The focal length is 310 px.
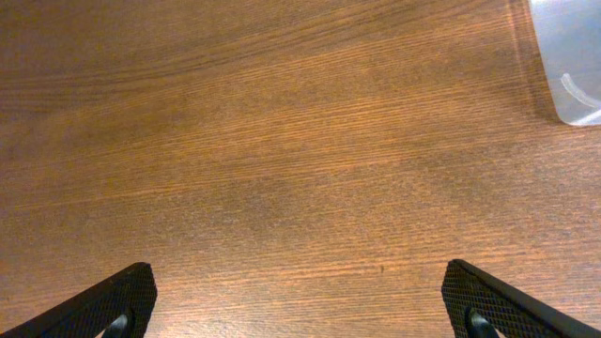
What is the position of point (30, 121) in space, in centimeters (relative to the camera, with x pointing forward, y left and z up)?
(32.1, 28.9, 5.2)

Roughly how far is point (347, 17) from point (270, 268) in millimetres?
201

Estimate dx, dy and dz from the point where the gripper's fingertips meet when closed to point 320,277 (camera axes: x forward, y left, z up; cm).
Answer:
(10.4, -1.3, -3.7)

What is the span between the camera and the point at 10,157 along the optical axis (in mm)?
316

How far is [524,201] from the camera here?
0.581ft

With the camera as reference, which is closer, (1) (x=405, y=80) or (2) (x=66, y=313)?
(2) (x=66, y=313)

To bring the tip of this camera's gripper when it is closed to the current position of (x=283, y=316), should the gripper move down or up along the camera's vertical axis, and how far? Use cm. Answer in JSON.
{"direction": "down", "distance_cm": 6.3}

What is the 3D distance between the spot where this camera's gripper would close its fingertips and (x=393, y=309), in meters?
0.12

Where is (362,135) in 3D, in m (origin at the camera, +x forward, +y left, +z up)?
(0.215, -0.042, 0.024)

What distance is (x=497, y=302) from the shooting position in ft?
0.23

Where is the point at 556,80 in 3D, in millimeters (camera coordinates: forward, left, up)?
(188, -159, 56)

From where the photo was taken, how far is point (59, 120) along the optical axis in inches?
12.16

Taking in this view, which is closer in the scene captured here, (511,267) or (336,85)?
(511,267)

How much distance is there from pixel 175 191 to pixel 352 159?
0.476 feet

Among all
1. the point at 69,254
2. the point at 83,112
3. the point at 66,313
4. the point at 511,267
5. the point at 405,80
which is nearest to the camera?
the point at 66,313

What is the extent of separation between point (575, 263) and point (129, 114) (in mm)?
348

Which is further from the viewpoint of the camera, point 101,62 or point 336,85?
point 101,62

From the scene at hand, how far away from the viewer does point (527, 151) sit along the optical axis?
18.3 centimetres

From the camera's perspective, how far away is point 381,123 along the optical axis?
0.21 m

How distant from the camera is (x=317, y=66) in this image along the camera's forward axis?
0.24m

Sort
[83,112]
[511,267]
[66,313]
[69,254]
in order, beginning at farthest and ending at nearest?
[83,112] > [69,254] > [511,267] > [66,313]

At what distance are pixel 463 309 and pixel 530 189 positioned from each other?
132 mm

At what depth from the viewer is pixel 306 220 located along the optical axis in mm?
211

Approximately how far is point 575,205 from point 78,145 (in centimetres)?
39.2

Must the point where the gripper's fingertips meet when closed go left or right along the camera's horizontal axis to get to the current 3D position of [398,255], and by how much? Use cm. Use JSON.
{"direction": "right", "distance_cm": 6.1}

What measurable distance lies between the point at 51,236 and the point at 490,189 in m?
0.36

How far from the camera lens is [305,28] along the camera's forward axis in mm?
251
